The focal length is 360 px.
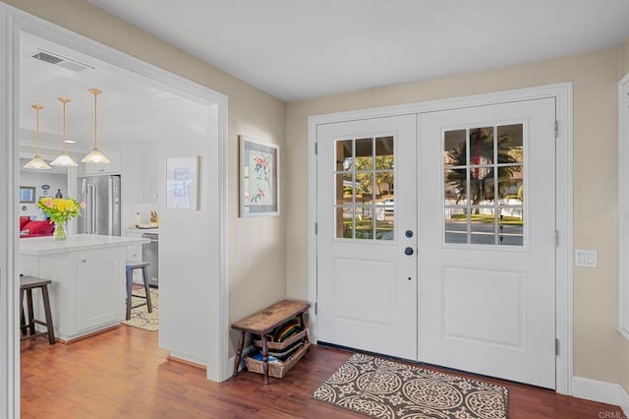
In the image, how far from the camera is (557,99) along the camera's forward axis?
8.44 ft

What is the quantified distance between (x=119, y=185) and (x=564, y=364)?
681 cm

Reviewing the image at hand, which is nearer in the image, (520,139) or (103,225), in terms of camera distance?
(520,139)

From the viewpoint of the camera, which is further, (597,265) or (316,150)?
(316,150)

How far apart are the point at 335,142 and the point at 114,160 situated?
4.95 metres

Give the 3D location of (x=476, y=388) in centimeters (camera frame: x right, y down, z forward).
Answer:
(119, 131, 262)

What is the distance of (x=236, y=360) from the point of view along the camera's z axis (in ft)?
9.45

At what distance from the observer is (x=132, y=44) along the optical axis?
210 cm

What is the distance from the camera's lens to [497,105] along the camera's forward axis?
277 centimetres

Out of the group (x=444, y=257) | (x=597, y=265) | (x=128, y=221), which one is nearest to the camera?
(x=597, y=265)

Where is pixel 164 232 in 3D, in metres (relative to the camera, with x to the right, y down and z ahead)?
(-1.35, 0.21, 3.23)

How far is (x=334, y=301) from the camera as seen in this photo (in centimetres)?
341

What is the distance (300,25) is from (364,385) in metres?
2.51

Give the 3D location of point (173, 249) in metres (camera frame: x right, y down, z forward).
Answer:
(-1.25, 0.35, 3.18)

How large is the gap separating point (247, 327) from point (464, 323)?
5.70 ft

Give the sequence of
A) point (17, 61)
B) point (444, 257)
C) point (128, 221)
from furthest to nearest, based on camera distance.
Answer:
point (128, 221)
point (444, 257)
point (17, 61)

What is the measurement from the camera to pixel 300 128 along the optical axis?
3.58 m

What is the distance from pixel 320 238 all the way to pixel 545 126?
204 cm

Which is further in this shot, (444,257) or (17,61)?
(444,257)

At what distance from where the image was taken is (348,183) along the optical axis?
3.35 m

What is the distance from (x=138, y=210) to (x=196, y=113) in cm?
447

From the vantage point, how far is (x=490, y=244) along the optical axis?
2791 mm

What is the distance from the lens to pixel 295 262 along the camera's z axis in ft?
11.9
